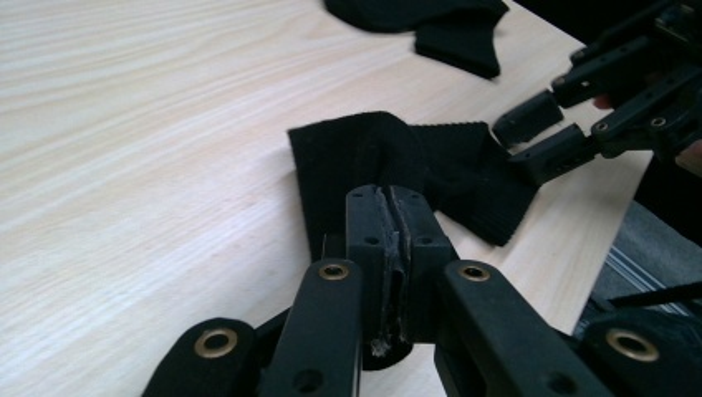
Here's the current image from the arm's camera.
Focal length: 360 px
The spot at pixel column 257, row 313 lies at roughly 13.8 cm from the camera.
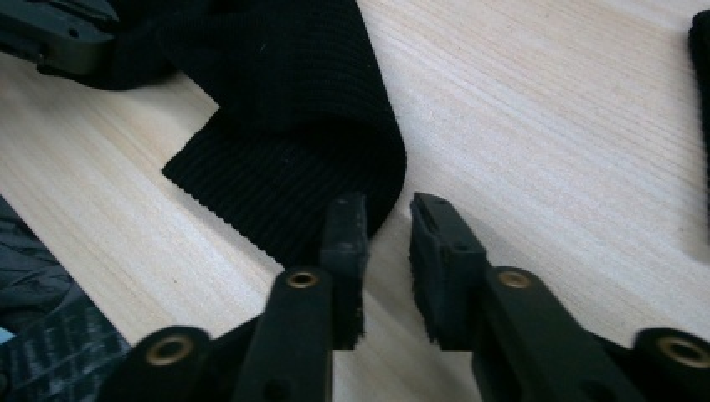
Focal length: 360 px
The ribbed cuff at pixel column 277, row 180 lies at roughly 10.4 cm from the camera.
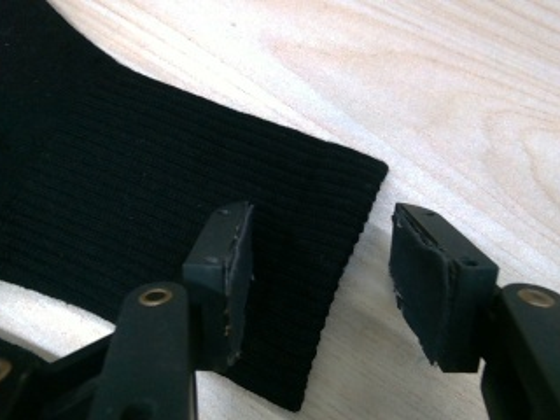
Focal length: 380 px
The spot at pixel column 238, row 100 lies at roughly 12.8 cm from the camera.
